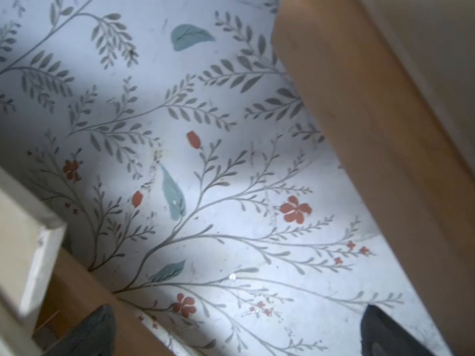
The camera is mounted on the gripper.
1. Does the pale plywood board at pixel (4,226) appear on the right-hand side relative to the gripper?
No
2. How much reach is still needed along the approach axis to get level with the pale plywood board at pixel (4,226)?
19 mm
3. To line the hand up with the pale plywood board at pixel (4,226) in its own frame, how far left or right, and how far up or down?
97 mm left, 27 mm up
